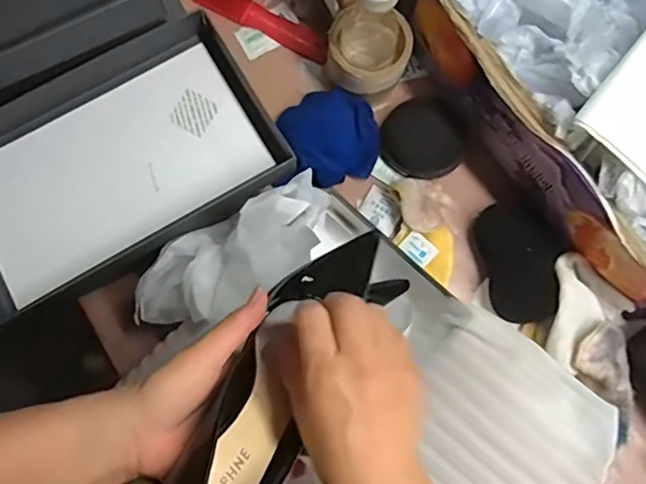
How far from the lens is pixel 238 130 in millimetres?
564

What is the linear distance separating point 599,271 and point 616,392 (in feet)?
0.373

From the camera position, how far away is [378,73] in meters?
0.613

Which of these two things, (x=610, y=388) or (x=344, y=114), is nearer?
(x=610, y=388)

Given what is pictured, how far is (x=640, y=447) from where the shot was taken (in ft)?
2.039

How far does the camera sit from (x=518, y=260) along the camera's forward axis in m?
0.625

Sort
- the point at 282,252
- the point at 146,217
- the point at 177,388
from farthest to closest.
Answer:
the point at 146,217 > the point at 282,252 > the point at 177,388

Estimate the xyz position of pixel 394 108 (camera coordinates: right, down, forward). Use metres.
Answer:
(0.081, -0.156, 0.662)

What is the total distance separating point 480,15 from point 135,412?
1.483ft

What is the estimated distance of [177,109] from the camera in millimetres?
563

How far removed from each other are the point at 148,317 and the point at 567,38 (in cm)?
47.0

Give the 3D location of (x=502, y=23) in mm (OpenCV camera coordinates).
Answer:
(174, -215, 558)

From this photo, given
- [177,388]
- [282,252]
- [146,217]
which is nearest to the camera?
[177,388]

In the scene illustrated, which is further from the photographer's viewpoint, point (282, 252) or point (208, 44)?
point (208, 44)

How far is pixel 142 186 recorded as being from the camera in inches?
21.52

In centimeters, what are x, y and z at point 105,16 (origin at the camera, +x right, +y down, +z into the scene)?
(-19.8, -20.5, 49.6)

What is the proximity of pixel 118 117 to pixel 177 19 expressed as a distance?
114 mm

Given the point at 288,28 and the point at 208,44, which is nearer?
the point at 208,44

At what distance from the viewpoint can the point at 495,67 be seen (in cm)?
53.7

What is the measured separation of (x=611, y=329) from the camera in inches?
22.85

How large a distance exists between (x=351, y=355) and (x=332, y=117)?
360 millimetres

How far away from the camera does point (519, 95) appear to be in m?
0.535

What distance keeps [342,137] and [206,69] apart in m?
0.169
